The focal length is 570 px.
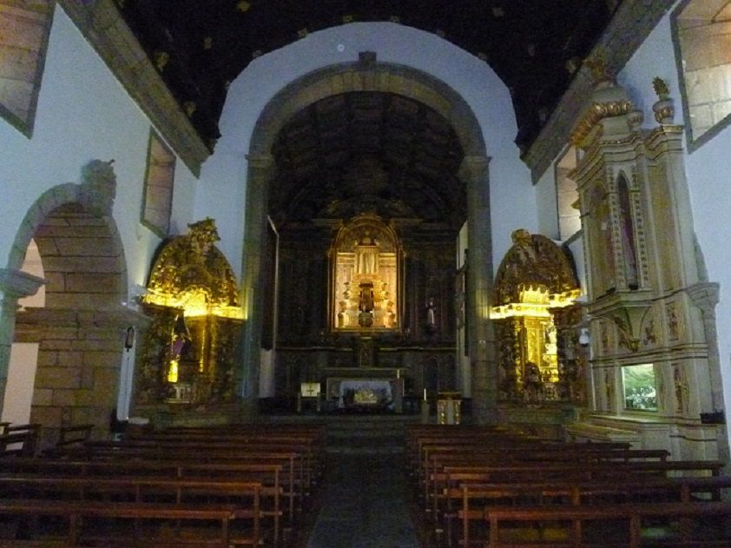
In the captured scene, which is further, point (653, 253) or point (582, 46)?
point (582, 46)

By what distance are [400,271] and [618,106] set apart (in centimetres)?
1178

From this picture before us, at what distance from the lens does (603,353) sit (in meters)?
7.70

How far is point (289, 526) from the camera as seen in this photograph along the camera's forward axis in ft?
15.5

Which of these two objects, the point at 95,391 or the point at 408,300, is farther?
the point at 408,300

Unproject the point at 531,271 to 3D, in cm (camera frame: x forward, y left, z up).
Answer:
(1016, -298, 5)

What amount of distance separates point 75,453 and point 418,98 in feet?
34.2

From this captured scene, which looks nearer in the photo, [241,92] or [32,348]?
[32,348]

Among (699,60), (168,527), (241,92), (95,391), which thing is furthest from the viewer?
(241,92)

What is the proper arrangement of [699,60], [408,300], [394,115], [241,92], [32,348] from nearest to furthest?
1. [699,60]
2. [32,348]
3. [241,92]
4. [394,115]
5. [408,300]

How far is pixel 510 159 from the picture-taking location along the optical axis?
39.9 ft

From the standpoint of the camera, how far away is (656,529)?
4277 millimetres

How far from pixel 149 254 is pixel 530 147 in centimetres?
753

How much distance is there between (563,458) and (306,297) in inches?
552

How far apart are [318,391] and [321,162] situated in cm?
711

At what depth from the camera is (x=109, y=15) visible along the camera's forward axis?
7270 millimetres

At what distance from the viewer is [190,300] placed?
9945mm

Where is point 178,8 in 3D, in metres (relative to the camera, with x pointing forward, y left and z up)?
(9.41, 3.11, 4.41)

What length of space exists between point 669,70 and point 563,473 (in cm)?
504

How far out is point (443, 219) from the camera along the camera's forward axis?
63.2 ft

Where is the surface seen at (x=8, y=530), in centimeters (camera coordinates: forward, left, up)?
(390, 246, -176)

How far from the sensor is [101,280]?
8.23m

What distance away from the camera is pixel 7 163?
5.55 meters
